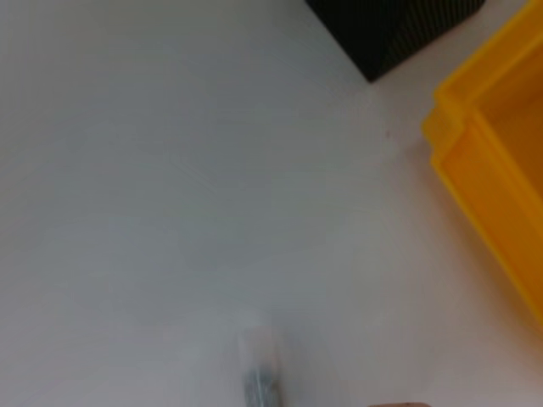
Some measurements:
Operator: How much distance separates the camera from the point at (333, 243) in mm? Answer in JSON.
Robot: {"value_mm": 222}
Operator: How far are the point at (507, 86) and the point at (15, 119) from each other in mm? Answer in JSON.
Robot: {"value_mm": 200}
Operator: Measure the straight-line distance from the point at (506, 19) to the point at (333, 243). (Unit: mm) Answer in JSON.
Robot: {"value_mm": 143}
